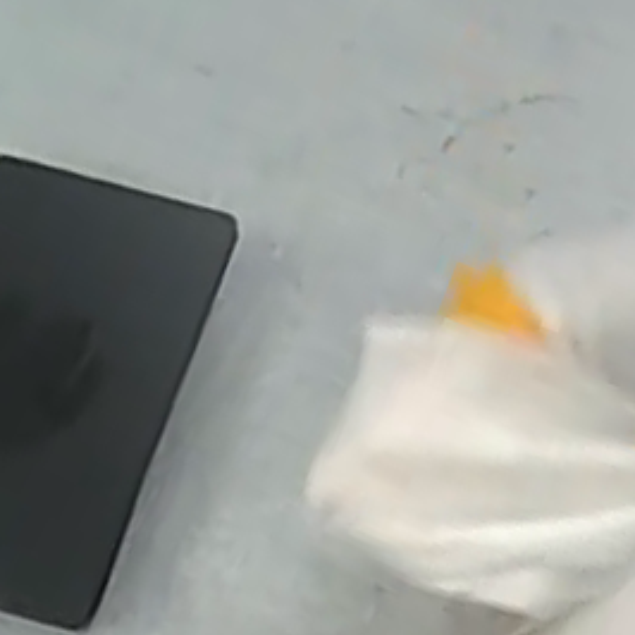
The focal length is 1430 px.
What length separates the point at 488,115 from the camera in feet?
1.08

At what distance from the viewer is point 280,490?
28.8 cm

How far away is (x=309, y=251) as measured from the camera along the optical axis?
0.31 m

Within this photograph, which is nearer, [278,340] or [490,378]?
[490,378]

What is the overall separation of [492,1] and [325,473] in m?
0.18

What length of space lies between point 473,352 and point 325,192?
13.0 cm

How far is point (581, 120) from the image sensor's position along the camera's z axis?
32.8cm

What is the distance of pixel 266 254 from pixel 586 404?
0.13m

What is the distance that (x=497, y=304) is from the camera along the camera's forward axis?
0.20 metres

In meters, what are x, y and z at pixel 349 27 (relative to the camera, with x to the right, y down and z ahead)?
(0.008, -0.070, 0.342)

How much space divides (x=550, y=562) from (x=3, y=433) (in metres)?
0.11

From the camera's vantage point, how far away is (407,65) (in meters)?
0.34

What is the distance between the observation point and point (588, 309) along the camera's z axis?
19.4cm

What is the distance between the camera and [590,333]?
19.5 centimetres

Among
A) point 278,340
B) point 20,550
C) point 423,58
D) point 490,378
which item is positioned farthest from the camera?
point 423,58

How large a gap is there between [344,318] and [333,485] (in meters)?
0.11

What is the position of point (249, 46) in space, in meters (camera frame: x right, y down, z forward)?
(-0.016, -0.065, 0.340)

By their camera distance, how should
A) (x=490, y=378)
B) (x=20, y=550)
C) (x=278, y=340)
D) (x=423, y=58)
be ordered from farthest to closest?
(x=423, y=58), (x=278, y=340), (x=20, y=550), (x=490, y=378)

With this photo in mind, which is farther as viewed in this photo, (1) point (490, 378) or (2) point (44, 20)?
(2) point (44, 20)

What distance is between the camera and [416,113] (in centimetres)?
32.9

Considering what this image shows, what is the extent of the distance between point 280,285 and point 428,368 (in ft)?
0.38

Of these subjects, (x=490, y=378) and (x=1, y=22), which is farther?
(x=1, y=22)

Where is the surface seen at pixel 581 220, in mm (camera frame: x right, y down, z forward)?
(59, -22, 317)
